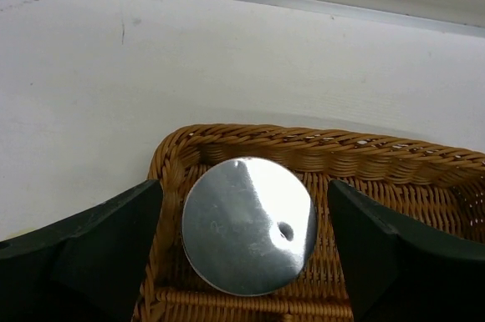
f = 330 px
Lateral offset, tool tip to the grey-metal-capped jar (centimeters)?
0.3 cm to the right.

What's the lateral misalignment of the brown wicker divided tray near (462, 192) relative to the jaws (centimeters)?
19.5 cm to the right.

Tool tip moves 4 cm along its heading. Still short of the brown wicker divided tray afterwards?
Yes.

